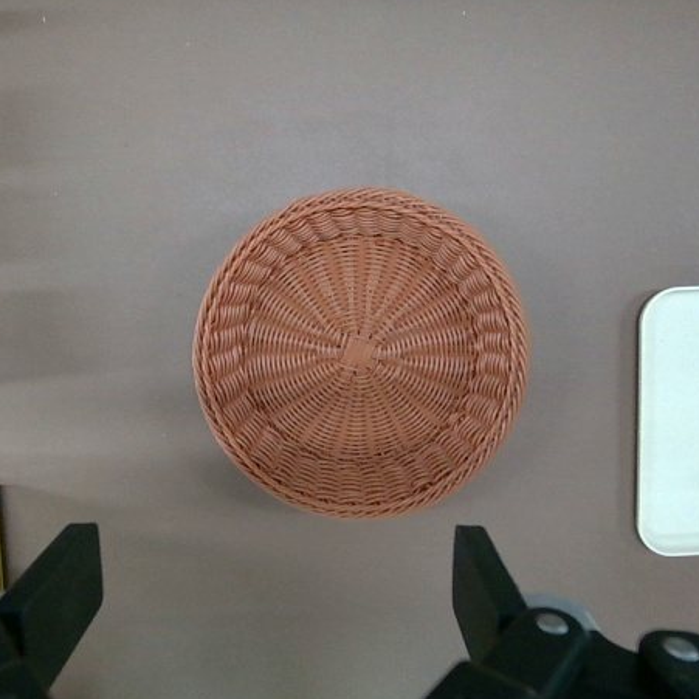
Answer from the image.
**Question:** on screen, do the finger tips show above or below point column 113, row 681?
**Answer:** above

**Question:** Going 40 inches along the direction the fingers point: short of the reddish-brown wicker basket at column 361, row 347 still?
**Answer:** no

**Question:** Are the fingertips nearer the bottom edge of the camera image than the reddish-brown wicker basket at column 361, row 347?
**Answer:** yes

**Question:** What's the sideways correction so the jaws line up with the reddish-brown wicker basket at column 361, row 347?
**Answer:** right: 4.8 centimeters

